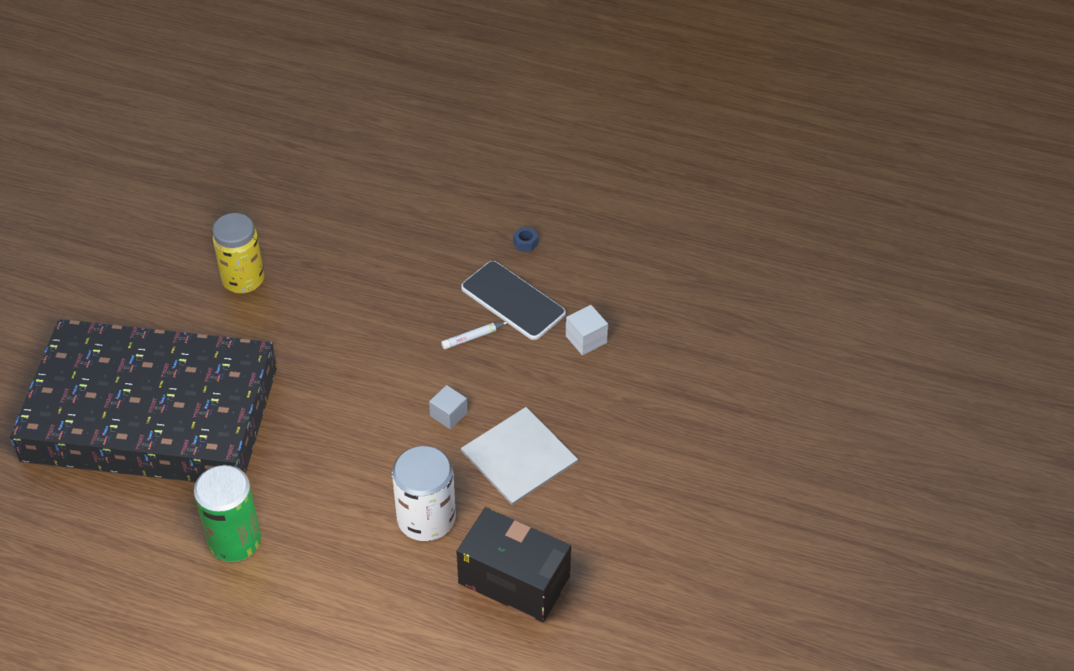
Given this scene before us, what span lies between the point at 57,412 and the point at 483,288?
1.971 ft

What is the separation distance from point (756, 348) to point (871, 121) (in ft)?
1.652

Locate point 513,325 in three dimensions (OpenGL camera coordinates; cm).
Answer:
(-3.3, 1.3, -228.8)

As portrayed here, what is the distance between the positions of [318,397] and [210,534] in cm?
27.9

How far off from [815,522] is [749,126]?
2.381 ft

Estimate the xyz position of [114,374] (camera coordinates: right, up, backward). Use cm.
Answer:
(-55.2, -5.1, -216.2)

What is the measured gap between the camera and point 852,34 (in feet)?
8.827

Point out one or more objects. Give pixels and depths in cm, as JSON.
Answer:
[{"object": "marker", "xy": [471, 335], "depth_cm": 226.8}, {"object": "box", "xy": [144, 401], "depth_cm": 213.5}]

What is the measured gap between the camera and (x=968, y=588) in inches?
79.99

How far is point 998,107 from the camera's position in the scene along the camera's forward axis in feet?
8.473

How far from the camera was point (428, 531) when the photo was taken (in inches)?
80.59

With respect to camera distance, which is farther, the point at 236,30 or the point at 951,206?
the point at 236,30

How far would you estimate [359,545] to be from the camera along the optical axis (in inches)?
81.28

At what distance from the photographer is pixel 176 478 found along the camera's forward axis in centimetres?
212.2

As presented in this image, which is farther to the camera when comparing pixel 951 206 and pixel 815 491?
pixel 951 206

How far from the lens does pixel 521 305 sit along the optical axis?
7.566ft

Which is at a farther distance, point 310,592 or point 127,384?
point 127,384

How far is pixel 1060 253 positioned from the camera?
238.7 centimetres
